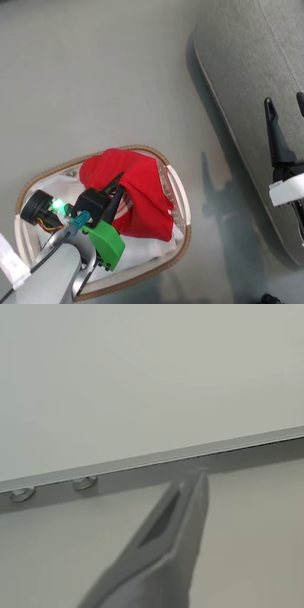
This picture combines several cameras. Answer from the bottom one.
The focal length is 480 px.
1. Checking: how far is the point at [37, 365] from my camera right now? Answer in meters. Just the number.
0.624
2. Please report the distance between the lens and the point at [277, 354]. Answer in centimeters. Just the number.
57.4
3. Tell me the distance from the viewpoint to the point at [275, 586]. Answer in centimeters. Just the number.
55.7
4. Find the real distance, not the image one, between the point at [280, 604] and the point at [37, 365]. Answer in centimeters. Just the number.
40.8
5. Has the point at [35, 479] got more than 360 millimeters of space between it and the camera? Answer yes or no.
yes
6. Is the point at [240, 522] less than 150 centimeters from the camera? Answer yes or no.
yes
